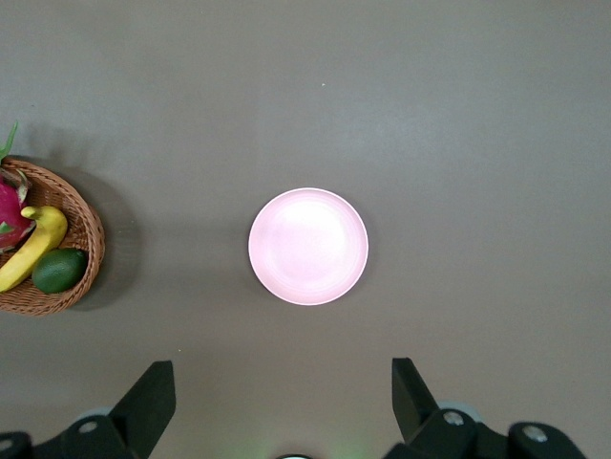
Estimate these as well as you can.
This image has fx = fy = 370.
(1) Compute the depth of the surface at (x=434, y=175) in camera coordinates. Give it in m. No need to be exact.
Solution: About 0.61 meters.
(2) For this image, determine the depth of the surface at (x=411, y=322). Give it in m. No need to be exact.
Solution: About 0.65 meters.
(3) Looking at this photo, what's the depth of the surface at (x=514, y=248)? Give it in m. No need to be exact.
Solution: About 0.62 meters.
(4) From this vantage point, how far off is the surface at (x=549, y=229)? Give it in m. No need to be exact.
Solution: About 0.62 meters.
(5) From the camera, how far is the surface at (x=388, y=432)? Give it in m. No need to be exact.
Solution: About 0.69 meters.
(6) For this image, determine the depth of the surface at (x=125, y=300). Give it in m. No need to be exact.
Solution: About 0.66 meters.
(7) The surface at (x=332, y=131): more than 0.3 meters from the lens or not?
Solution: Yes.
